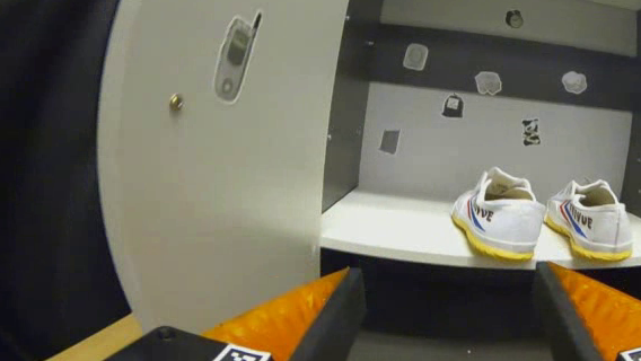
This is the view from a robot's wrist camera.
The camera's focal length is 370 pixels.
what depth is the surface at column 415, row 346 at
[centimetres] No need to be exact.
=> 46 cm.
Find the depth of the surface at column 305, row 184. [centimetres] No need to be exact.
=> Somewhere near 35 cm.
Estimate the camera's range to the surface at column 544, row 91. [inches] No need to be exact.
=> The camera is 21 in from the surface at column 544, row 91.
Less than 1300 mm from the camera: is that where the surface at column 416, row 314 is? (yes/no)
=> Yes
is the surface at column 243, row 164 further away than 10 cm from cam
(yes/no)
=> Yes
